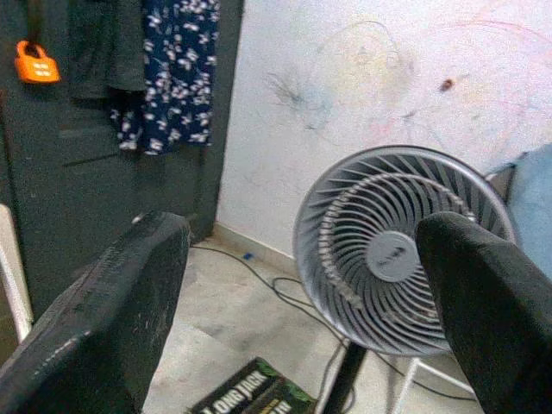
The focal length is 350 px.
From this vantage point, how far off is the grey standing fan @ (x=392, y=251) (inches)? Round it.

17

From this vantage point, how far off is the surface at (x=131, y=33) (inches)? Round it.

31

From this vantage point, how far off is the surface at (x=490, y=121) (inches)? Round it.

40

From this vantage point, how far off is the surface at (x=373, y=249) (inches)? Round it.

17

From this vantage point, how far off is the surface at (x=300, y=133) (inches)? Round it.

50

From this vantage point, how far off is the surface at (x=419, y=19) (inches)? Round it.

40

